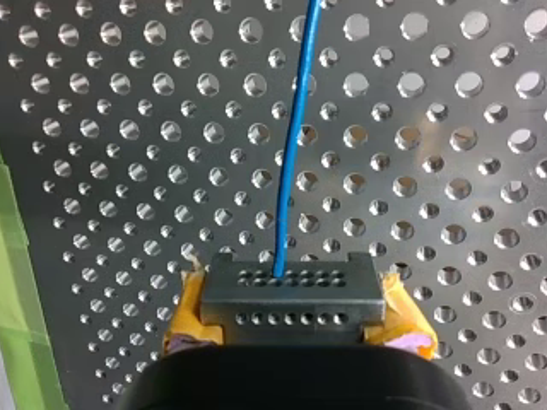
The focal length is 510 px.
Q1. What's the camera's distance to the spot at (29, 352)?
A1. 12.5 in

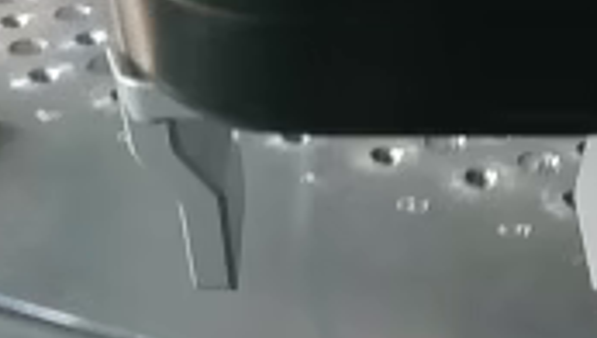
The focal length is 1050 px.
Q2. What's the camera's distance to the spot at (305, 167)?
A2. 8.3 in

